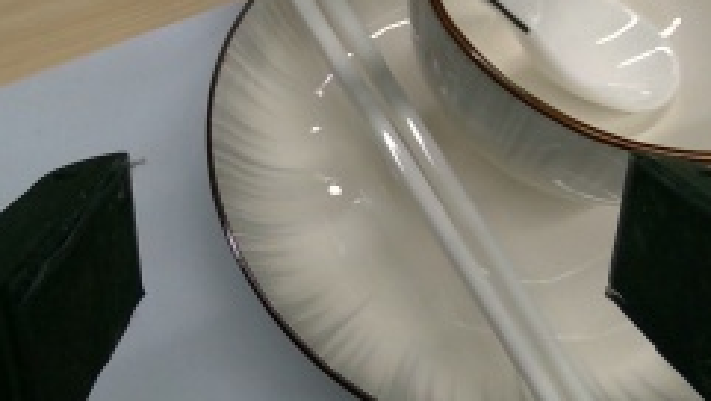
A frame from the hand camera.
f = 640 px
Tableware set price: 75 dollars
**Question:** For the spot at <36, 296> and the spot at <653, 378>, whose distance to the camera is larger?
**Answer:** spot at <653, 378>

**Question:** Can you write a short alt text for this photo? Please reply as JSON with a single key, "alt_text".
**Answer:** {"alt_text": "Dark-rimmed cream plate with white chopsticks and a bowl with a spoon, seen between two dark gripper fingers"}

**Question:** What's the distance to the spot at <101, 101> from the camera position (centimetres)? Leave out the unit.
**Answer:** 21.3

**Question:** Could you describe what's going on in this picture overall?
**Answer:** A cream-coloured plate with a dark rim sits on a pale surface, with two white sticks that look like chopsticks lying across it and a matching bowl holding a white spoon at the upper right. Two dark gripper fingers reach in from the left and right edges, and a bit of light wood shows in the top left corner.

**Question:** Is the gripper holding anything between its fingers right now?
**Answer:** No, nothing appears gripped.

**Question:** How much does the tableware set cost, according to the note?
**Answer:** The tableware set costs 75 dollars.

**Question:** Could you check which is nearer to the camera, the spot at <151, 384> or the spot at <411, 75>?
**Answer:** spot at <151, 384>

